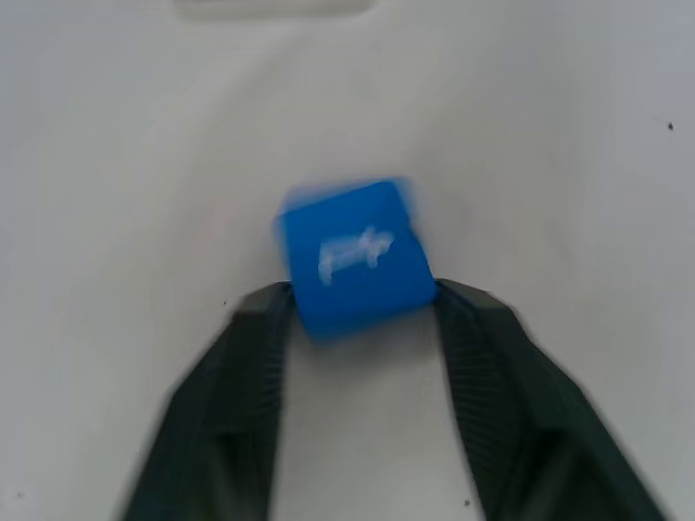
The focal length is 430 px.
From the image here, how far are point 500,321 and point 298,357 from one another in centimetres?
4.9

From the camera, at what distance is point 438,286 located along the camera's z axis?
9.6 cm

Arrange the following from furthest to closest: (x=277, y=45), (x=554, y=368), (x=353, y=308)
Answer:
(x=277, y=45) > (x=353, y=308) > (x=554, y=368)

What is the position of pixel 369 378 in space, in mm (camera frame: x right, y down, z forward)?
(6, 27, 98)

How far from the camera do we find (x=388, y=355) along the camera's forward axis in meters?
0.10

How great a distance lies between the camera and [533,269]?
112 millimetres

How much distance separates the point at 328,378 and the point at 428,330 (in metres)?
0.03

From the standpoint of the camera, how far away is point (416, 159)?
0.12 meters

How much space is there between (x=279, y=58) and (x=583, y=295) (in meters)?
0.11

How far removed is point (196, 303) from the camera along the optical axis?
0.11 meters

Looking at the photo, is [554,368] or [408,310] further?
[408,310]

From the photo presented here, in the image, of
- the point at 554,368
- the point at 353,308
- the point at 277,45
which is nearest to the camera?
the point at 554,368

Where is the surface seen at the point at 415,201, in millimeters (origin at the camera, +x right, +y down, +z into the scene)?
(20, -16, 118)

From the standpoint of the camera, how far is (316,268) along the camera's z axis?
9.4 centimetres

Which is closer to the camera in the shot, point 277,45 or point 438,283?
point 438,283

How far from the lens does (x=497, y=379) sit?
0.07 meters

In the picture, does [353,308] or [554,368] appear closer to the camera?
[554,368]

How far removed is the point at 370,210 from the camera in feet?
0.32

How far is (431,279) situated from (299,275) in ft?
0.10

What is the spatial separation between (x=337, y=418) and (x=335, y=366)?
0.51 inches

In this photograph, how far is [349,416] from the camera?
0.09m

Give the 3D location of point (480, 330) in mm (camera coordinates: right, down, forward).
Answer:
(24, 12, 73)
